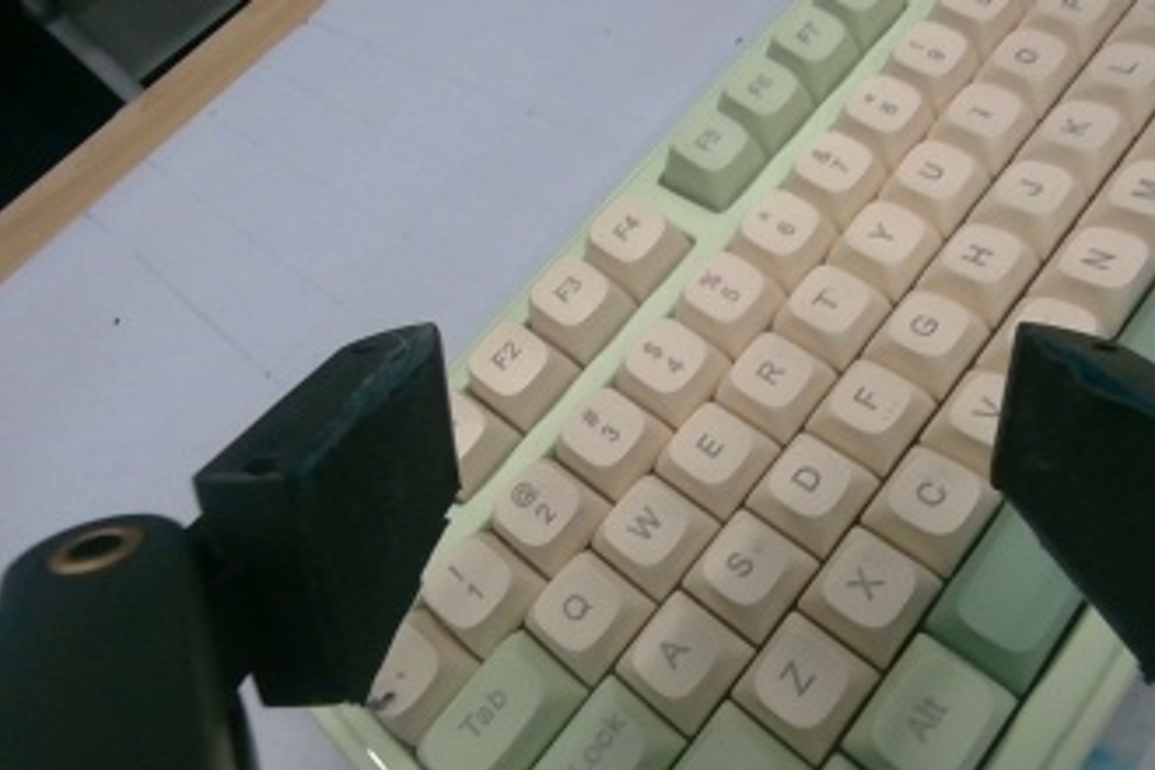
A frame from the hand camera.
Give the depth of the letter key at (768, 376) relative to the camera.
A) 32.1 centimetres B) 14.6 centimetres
B
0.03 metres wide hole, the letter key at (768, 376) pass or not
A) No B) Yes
B
